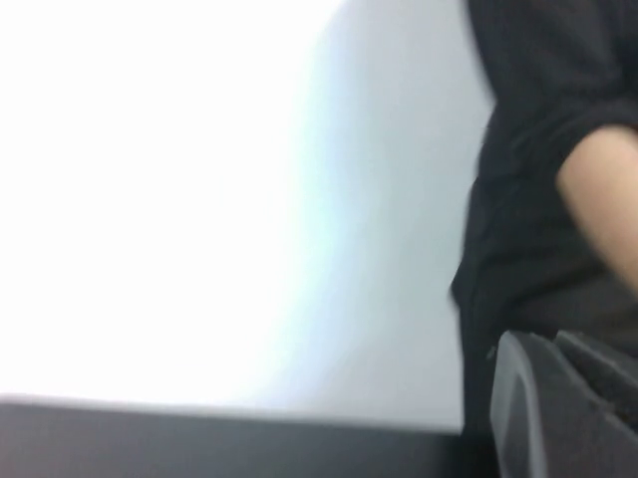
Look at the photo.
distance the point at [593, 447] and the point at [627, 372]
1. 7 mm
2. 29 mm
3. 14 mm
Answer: 2
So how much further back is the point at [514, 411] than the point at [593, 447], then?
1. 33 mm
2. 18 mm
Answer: 1
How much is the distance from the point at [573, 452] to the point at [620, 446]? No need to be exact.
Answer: 6 mm.
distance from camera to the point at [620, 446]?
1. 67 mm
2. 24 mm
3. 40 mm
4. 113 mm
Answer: 1
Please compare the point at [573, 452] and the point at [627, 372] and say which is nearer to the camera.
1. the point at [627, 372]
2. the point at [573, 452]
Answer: 2
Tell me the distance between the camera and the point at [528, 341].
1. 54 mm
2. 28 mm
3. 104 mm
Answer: 3
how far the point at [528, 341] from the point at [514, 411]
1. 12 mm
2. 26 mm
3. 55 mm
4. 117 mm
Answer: 1
